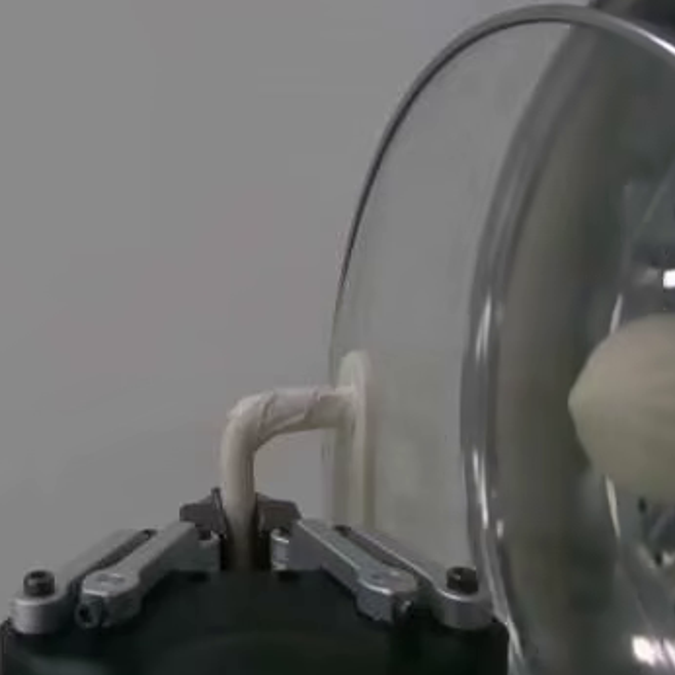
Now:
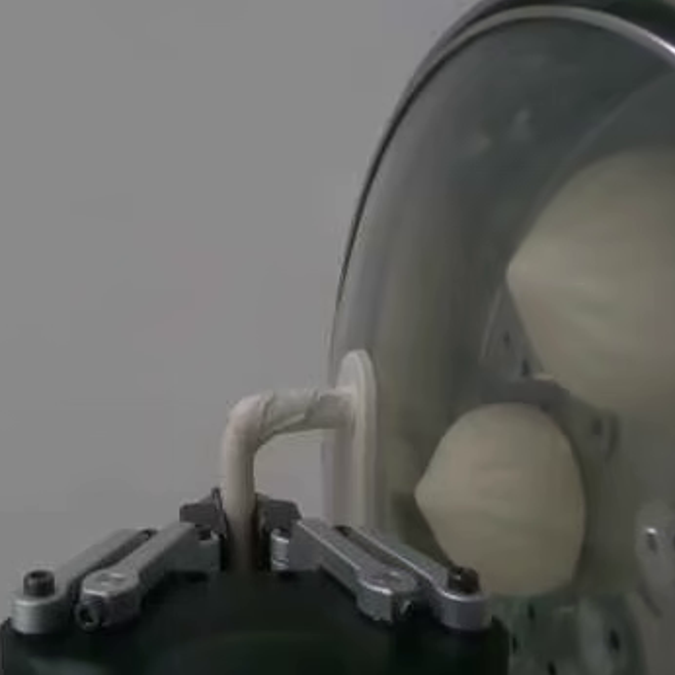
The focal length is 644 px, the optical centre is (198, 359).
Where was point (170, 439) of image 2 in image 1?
[268, 382]
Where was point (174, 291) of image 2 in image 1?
[278, 236]
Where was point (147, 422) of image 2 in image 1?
[246, 364]
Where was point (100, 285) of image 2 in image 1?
[206, 228]
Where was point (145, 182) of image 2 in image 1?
[255, 127]
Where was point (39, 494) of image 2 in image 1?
[138, 429]
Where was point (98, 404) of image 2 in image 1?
[199, 344]
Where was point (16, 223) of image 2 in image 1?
[128, 163]
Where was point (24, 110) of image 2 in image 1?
[141, 52]
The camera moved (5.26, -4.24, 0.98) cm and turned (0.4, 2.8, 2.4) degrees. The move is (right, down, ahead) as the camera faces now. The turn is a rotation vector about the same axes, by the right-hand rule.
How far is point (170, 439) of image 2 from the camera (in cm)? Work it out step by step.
In image 1: (268, 382)
Lens distortion: small
Without the rotation = (268, 382) rotated by (-0.4, -2.8, -2.4) degrees = (237, 384)
Disparity in x = 237 - 170 = 67 px
Pixels from centre = 237 - 198 = 39 px
Depth = (focal length · move right - pixels from centre · move ahead) / disparity = (644 · 5.26 - 39 · 0.98) / 67 = (3387.44 - 38.22) / 67 = 3349.22 / 67 = 50.0 cm
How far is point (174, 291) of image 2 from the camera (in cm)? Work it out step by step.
In image 1: (278, 236)
Lens distortion: small
Without the rotation = (278, 236) rotated by (-0.4, -2.8, -2.4) degrees = (241, 239)
Disparity in x = 241 - 174 = 67 px
Pixels from centre = 241 - 198 = 43 px
Depth = (focal length · move right - pixels from centre · move ahead) / disparity = (644 · 5.26 - 43 · 0.98) / 67 = (3387.44 - 42.14) / 67 = 3345.3 / 67 = 49.9 cm
